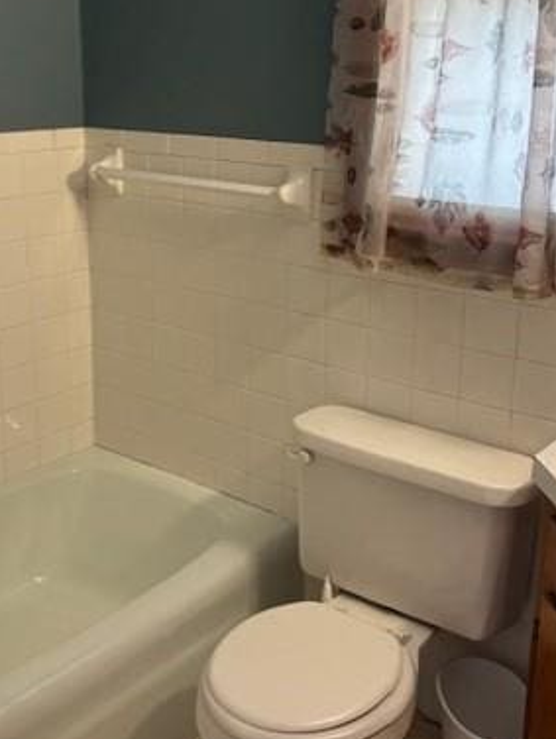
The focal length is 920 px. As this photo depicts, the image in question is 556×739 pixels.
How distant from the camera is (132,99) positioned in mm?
2404

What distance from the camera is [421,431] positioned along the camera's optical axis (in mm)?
2054

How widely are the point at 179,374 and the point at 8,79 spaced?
2.94 feet

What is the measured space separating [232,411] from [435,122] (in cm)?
99

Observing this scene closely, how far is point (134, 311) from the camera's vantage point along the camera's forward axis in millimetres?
2579

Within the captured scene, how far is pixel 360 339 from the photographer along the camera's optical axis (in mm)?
2153

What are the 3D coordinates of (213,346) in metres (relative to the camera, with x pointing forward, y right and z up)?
(2.43, -0.17, 0.06)

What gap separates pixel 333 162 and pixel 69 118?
892 millimetres

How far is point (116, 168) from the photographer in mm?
2419

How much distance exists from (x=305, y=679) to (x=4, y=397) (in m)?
1.19

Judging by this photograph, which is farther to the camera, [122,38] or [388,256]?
[122,38]

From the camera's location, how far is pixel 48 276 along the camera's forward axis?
99.7 inches

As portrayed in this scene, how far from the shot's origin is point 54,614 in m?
2.49

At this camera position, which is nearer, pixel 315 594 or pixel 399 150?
pixel 399 150

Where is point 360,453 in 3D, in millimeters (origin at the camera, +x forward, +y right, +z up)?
(1962, 172, -172)

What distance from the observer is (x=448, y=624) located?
1.98 meters

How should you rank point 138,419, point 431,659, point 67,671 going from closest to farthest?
1. point 67,671
2. point 431,659
3. point 138,419

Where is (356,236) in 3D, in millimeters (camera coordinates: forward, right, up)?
(1982, 169, 287)

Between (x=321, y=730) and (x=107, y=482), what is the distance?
46.9 inches

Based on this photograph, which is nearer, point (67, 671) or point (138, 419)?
point (67, 671)

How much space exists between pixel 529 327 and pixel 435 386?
0.87 feet

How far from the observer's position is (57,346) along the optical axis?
261cm

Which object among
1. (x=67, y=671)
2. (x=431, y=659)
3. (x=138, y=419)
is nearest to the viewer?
(x=67, y=671)
